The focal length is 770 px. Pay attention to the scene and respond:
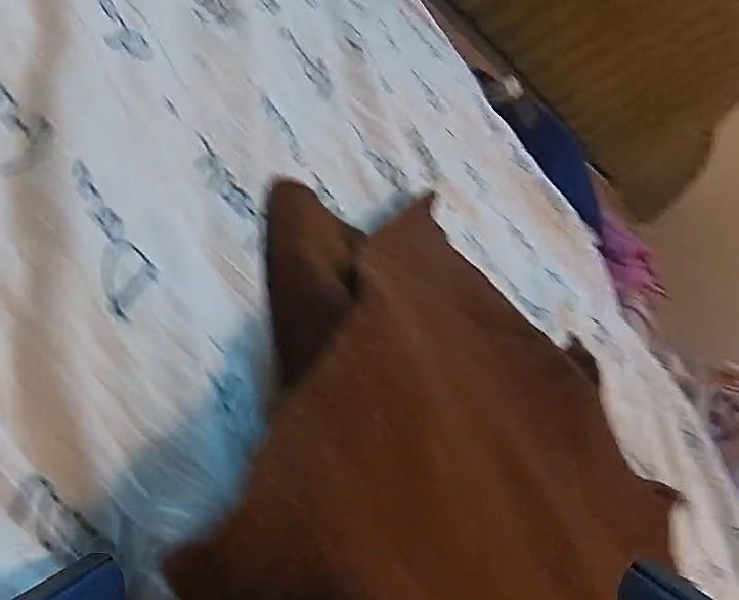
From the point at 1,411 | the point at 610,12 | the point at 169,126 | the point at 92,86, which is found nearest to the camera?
the point at 1,411

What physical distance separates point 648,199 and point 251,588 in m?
2.18

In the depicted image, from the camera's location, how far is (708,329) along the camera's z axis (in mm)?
2110

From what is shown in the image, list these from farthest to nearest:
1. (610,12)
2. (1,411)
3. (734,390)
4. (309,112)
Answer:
(610,12), (734,390), (309,112), (1,411)

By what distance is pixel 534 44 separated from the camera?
4.484 feet

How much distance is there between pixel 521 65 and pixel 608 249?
507 mm

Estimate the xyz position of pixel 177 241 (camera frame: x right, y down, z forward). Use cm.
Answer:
(-5.1, -1.6, 19.9)

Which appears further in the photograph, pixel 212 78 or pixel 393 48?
pixel 393 48

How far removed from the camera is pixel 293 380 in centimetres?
21.5

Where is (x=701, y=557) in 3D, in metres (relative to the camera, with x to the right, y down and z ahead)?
(0.272, 0.204, 0.557)

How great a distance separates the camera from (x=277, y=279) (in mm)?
233

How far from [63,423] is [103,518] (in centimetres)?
2.0

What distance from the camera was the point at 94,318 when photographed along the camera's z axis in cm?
16.0

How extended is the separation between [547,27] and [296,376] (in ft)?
4.21

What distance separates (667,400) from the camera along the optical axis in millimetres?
663

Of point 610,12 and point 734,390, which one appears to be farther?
point 610,12

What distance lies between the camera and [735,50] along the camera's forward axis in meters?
1.57

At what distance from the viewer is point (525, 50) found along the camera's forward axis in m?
1.38

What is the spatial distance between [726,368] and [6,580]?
125.0 cm

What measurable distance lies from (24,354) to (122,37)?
118 mm

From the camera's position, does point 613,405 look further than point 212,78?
Yes

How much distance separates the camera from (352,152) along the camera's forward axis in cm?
34.0

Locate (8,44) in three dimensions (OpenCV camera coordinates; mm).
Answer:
(-91, -67, 172)
